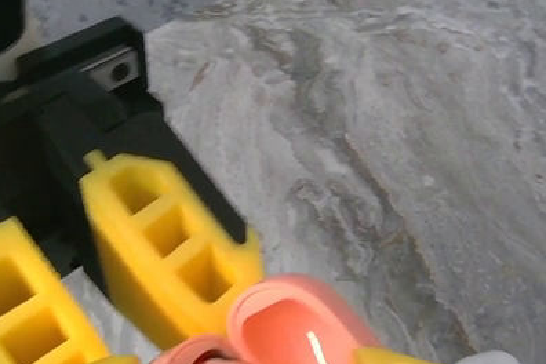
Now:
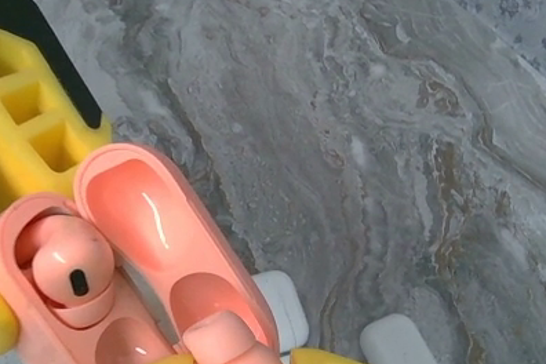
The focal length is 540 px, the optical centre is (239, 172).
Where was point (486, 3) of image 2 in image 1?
out of view
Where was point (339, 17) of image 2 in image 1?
[536, 40]
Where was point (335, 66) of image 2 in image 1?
[539, 98]
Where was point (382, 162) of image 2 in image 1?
out of view
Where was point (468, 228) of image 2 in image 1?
out of view
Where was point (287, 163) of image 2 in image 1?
[494, 217]
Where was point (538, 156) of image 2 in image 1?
out of view
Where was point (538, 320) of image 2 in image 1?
out of view
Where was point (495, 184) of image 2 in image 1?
out of view
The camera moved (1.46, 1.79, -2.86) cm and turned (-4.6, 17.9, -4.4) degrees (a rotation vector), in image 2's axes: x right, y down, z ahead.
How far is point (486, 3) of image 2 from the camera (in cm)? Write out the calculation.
Match in image 1: out of view, so can't triangulate
Estimated depth: about 63.7 cm
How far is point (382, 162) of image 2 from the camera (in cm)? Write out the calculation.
Match in image 1: out of view, so can't triangulate
Estimated depth: about 49.6 cm
